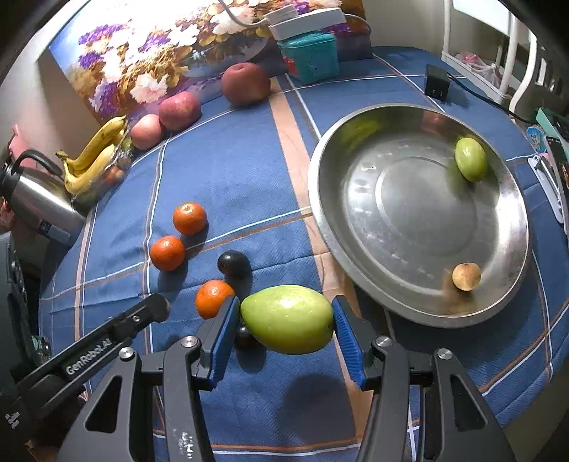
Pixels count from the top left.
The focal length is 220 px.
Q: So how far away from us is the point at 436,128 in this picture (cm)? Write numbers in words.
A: Eighteen centimetres.
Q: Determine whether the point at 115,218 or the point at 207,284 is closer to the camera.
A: The point at 207,284.
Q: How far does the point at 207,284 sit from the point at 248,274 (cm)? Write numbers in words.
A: Four centimetres.
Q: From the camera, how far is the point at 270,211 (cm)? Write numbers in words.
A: Twenty-one centimetres.
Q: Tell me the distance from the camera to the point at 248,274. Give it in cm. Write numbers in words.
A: Nineteen centimetres.
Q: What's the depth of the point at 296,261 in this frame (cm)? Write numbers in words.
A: Nineteen centimetres.
